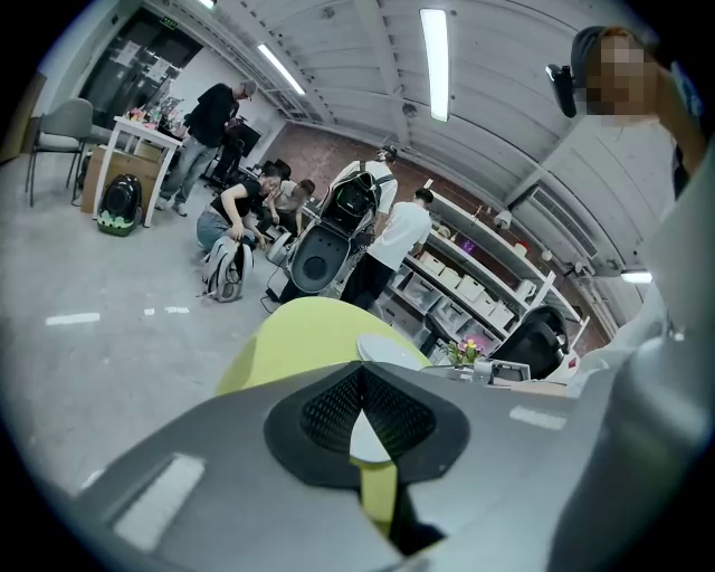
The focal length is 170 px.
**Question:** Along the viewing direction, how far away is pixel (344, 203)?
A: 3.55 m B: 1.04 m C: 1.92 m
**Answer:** B

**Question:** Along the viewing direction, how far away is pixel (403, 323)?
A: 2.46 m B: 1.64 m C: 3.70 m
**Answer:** A

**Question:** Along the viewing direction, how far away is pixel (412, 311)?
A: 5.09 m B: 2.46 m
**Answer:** B

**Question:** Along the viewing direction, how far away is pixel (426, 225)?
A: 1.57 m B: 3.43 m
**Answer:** A

